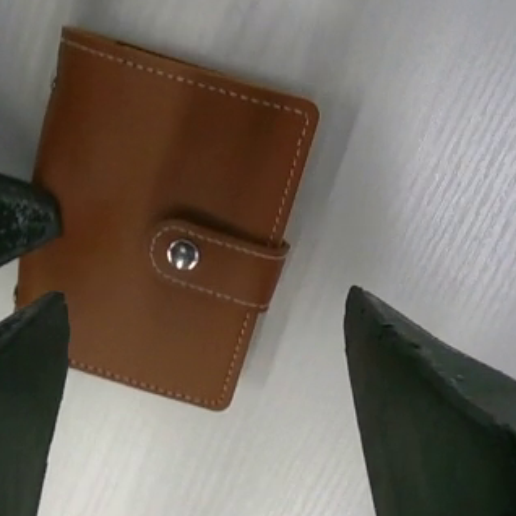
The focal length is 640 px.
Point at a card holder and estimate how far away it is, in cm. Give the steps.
Pixel: (171, 159)
Edge pixels: (55, 193), (284, 258)
Span in the image = √((284 - 55)² + (258 - 193)²) = 238 px
Real span ≈ 7.2 cm
Depth = focal length · real span / span in the image = 640 · 7.2 / 238 = 19.4 cm
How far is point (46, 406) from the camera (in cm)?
12.7
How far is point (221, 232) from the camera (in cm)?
18.7
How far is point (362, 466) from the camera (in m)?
0.22
